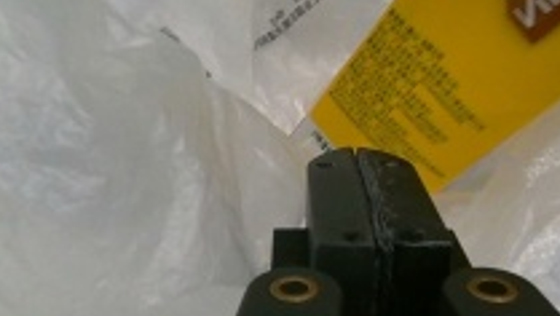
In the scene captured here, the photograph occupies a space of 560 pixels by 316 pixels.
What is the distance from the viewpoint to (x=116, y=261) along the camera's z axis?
0.507 ft

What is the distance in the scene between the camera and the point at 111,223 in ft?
0.519

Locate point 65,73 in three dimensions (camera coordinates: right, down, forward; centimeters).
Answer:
(-6.1, -2.4, 16.9)

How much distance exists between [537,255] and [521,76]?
0.106 metres

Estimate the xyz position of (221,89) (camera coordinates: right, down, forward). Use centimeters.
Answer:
(-1.9, -2.2, 19.0)

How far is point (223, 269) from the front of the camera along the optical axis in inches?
6.40

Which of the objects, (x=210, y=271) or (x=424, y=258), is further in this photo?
(x=210, y=271)

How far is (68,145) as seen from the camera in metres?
0.161

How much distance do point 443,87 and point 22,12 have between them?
12.4 cm

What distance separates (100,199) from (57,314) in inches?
1.27

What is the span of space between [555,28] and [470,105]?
2.7 cm

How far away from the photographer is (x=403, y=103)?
0.466ft

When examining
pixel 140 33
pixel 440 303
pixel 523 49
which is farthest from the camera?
pixel 140 33

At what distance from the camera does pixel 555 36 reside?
0.109 m

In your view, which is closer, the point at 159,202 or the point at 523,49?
the point at 523,49

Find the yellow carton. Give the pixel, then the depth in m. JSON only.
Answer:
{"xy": [518, 17], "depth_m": 0.112}

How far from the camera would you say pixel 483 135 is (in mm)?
132

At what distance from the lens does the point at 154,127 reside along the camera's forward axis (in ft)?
0.568
